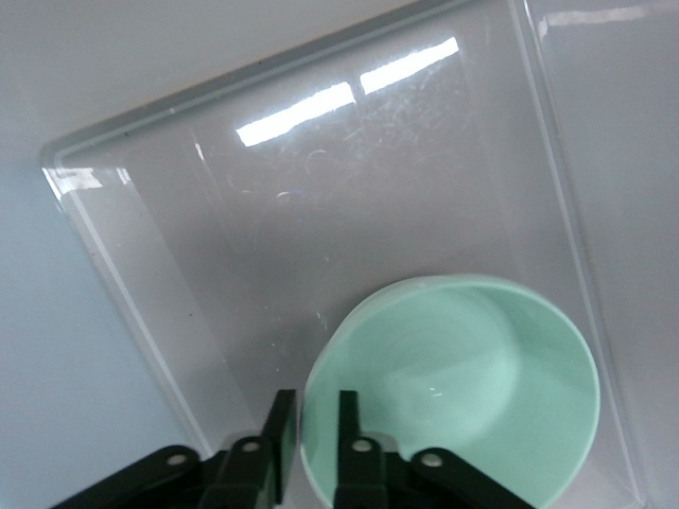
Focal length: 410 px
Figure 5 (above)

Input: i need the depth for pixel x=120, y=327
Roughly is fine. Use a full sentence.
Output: Seen from the camera, pixel x=120, y=327 lies at a depth of 0.18 m.
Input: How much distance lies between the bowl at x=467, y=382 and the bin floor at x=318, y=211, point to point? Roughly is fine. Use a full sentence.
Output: distance from the bowl at x=467, y=382 to the bin floor at x=318, y=211 is roughly 0.11 m
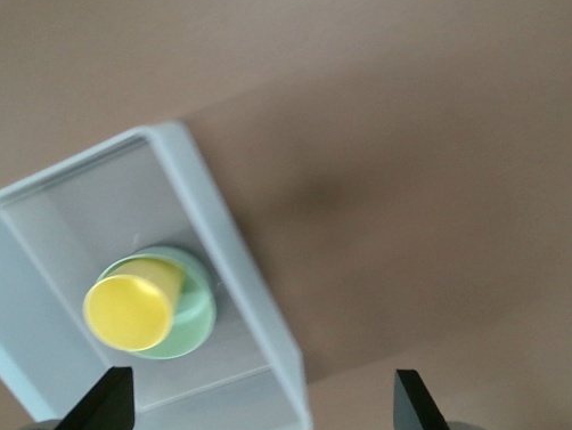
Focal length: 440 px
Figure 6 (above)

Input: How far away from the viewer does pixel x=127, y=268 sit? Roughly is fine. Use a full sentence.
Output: Measured from the camera, pixel x=127, y=268 is 0.40 m away.
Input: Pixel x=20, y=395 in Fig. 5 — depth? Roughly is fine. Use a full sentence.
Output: The estimated depth of pixel x=20, y=395 in Fig. 5 from the camera is 0.18 m.
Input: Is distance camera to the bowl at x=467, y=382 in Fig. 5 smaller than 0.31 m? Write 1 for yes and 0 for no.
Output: 1
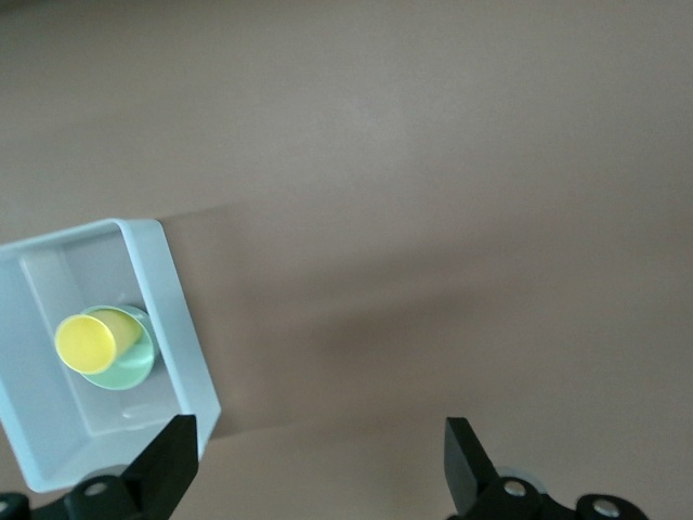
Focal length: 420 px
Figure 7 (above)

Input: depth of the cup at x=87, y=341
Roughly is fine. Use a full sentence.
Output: The distance between the lens and the cup at x=87, y=341 is 0.52 m.
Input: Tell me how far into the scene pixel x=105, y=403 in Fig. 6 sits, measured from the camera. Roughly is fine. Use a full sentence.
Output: The camera sees pixel x=105, y=403 in Fig. 6 at a depth of 0.13 m.
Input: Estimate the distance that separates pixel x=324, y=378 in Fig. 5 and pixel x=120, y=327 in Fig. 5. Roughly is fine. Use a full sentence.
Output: The vector from pixel x=324, y=378 in Fig. 5 to pixel x=120, y=327 in Fig. 5 has a length of 0.09 m.
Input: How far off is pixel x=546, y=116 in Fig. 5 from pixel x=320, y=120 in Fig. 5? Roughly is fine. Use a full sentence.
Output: The real-world distance between pixel x=320, y=120 in Fig. 5 and pixel x=546, y=116 in Fig. 5 is approximately 0.10 m.
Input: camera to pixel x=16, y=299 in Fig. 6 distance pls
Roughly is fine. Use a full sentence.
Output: Pixel x=16, y=299 in Fig. 6 lies at roughly 0.44 m from the camera.
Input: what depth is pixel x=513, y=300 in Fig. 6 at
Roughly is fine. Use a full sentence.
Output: Relative to the camera, pixel x=513, y=300 in Fig. 6 sits at a depth of 0.48 m.
